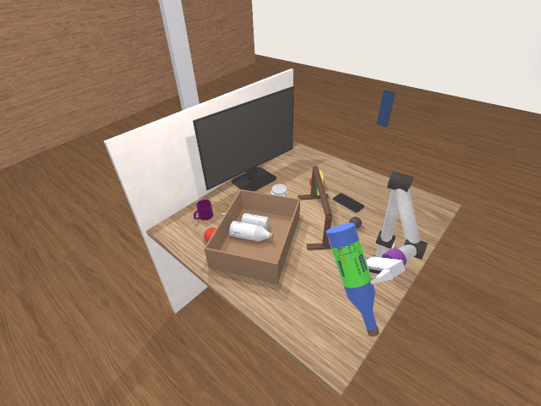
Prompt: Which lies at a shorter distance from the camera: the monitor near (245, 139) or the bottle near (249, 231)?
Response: The bottle.

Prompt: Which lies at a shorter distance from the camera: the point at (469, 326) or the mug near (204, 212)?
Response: The mug near (204, 212).

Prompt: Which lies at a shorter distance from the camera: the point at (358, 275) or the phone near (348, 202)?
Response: The point at (358, 275).

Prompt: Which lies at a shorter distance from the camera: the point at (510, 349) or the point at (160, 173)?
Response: The point at (160, 173).

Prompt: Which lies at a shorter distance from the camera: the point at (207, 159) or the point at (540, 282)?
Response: The point at (207, 159).

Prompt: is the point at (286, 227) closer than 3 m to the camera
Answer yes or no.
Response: Yes.

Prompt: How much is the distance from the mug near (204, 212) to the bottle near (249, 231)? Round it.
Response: Approximately 0.3 m.

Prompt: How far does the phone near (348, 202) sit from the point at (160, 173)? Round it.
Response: Approximately 0.9 m.

